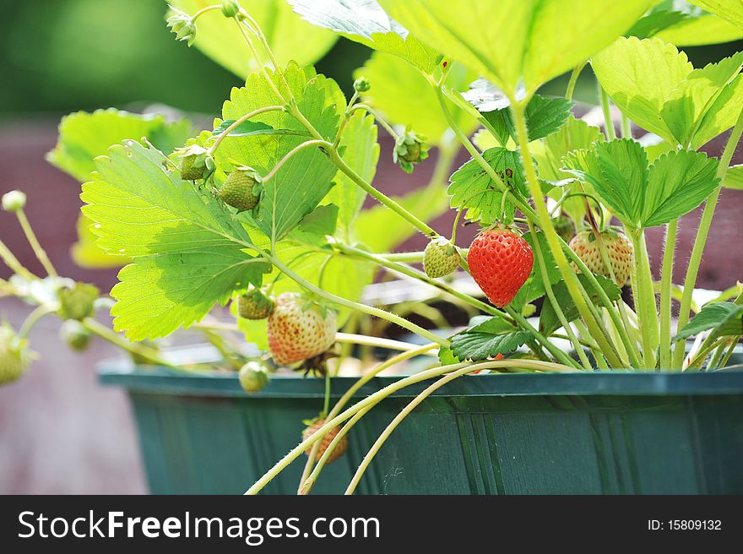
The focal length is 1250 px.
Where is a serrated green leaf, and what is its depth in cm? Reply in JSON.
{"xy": [164, 242], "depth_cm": 50.3}
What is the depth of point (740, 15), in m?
0.474
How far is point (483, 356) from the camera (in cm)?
47.1
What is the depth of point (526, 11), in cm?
41.3
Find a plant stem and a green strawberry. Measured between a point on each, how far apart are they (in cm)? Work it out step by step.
Plant stem: pixel (392, 390), depth ≈ 49.9 cm
Green strawberry: pixel (241, 189), depth ≈ 46.5 cm
Offset across the image ≈ 9.6 cm
Depth offset = 49.9 - 46.5 = 3.4 cm
Distance = sqrt(offset across the image^2 + depth offset^2) = sqrt(9.6^2 + 3.4^2) = 10.2 cm
